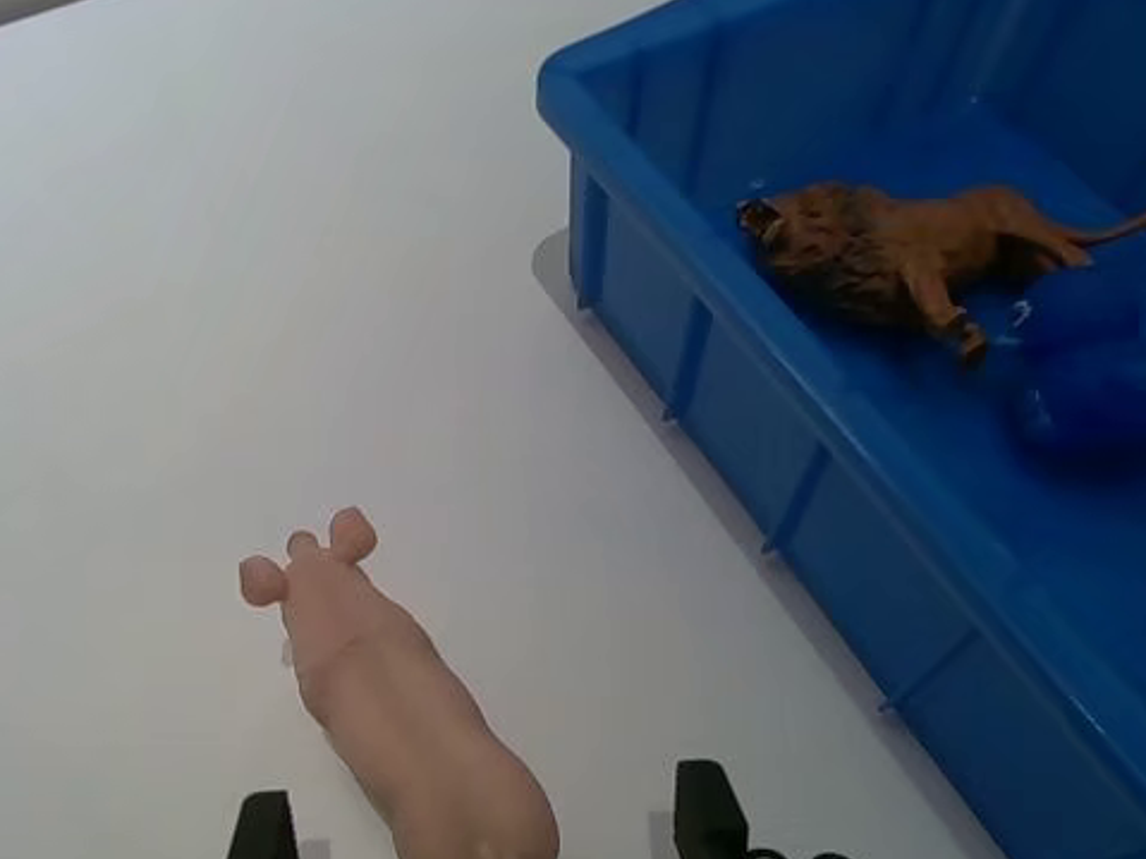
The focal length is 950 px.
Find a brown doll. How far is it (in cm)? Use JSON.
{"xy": [462, 805], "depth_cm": 16.1}
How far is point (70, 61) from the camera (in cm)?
35.7
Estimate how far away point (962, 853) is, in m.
0.203
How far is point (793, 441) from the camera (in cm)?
20.6
